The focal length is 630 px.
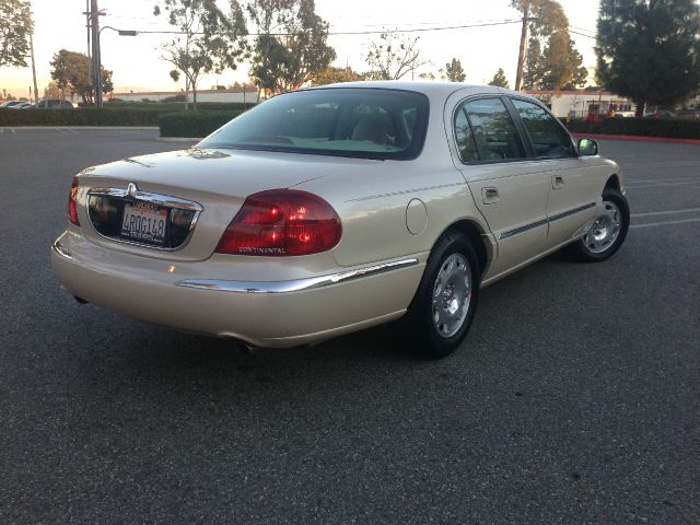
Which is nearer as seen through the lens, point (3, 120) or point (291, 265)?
point (291, 265)

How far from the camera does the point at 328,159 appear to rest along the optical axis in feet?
10.5

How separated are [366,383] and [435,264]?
28.4 inches

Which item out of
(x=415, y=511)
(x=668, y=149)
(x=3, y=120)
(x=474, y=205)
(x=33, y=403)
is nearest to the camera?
(x=415, y=511)

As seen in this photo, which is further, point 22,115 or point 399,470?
point 22,115

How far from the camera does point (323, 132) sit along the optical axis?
3674 millimetres

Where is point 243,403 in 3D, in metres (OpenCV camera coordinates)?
(-0.51, 0.68, 3.02)

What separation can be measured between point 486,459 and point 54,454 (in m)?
1.76

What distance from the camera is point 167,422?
2811 millimetres

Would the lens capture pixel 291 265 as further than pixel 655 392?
No

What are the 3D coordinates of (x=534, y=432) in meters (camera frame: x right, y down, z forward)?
(0.83, 0.76, 2.81)

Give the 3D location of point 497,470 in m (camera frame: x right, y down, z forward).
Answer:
(0.59, 0.84, 2.51)

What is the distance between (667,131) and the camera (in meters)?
30.3

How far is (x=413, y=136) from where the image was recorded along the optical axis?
3.45 meters

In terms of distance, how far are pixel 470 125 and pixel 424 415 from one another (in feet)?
6.02

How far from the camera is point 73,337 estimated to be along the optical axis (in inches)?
147

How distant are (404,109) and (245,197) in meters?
1.37

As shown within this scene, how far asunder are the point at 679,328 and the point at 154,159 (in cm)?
346

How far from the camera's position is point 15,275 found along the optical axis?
16.4 ft

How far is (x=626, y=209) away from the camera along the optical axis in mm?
5938

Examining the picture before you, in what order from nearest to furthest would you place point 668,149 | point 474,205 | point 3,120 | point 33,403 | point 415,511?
1. point 415,511
2. point 33,403
3. point 474,205
4. point 668,149
5. point 3,120

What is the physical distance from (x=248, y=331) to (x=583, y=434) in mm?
1554

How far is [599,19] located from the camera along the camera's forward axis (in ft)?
117
